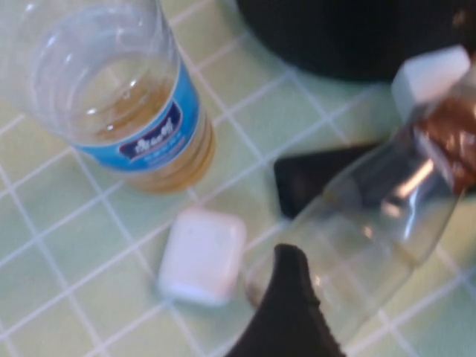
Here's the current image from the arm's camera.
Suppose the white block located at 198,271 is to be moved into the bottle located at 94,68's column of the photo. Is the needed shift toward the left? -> yes
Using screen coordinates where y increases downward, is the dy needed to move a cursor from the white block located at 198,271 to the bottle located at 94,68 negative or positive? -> negative
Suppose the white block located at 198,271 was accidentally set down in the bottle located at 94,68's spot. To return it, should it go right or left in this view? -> right
